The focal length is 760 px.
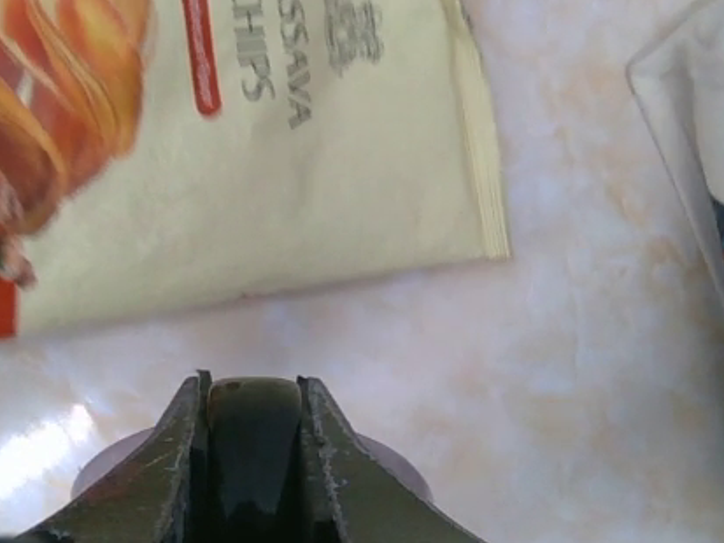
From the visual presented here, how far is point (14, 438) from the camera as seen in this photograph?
0.926 feet

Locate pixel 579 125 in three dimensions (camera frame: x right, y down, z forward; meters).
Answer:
(0.094, -0.064, 0.346)

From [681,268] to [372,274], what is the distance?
0.526 feet

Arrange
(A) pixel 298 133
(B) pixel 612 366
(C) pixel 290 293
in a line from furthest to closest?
(B) pixel 612 366
(C) pixel 290 293
(A) pixel 298 133

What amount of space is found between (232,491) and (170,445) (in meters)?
0.016

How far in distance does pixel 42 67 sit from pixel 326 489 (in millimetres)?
208

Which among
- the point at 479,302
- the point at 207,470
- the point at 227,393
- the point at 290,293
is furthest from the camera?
the point at 479,302

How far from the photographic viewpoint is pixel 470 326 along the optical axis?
34.0cm

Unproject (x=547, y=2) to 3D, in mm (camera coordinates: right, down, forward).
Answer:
(78, -114, 334)

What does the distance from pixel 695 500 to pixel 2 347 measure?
33.4 cm

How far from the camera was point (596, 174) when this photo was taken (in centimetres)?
35.1

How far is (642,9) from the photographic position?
0.349 m

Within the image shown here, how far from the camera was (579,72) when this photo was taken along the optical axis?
343mm

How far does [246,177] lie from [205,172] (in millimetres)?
15

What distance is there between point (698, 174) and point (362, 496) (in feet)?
1.052

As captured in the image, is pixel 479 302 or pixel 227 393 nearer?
pixel 227 393

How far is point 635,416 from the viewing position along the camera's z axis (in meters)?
0.373

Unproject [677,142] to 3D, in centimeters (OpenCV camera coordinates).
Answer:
(14.0, -5.7, 35.8)

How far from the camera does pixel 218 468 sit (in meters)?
0.116

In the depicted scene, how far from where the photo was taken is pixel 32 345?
28.1 centimetres

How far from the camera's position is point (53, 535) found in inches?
2.88

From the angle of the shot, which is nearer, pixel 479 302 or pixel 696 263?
pixel 479 302

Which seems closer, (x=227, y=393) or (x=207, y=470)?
(x=207, y=470)
